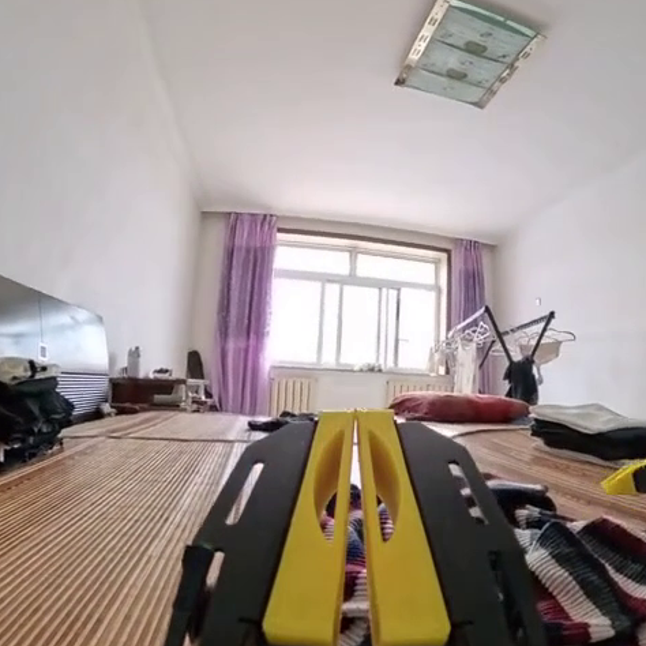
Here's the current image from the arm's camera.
- Give the depth of the surface at (485, 258) relative to the camera. [meters] Roughly is fine.
- 6.7 m from the camera.
- How far back from the lens is the surface at (154, 391) (meters)? Roughly is fine.
- The surface at (154, 391) sits about 3.1 m away.
- Can you tell how far the surface at (480, 119) is from the camera (meters)? Roughly is fine.
- The depth is 3.9 m.
- Give me the depth of the surface at (222, 179). [meters] Roughly is fine.
- Its depth is about 5.3 m.
- The surface at (389, 285) is how far from the camera (meters)? Roughly is fine.
- The depth is 6.5 m.
- How long would a straight line from the surface at (82, 479) to the surface at (485, 258) be (meters)? Roughly is fine.
- About 7.0 m apart.
- Order the surface at (82, 479) and the surface at (410, 361) by distance to the camera: which is closest?
- The surface at (82, 479) is in front.
- distance the surface at (154, 391) and the surface at (410, 361)
[meters] Roughly is fine.
- Somewhere around 4.2 m.
